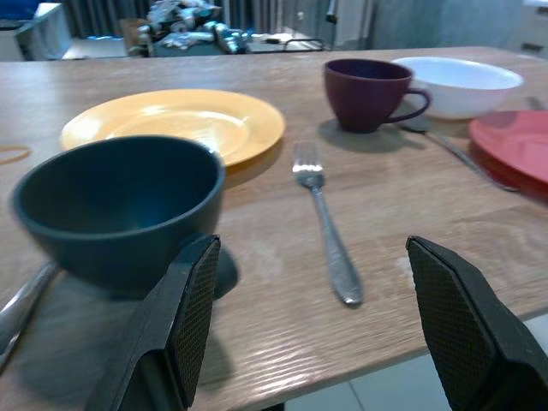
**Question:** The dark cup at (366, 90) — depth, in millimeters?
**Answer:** approximately 351 mm

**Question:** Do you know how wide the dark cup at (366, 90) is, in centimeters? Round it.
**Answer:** approximately 11 cm

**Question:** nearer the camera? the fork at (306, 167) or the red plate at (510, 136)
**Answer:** the fork

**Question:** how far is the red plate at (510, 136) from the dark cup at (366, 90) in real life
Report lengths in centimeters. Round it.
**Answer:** approximately 18 cm

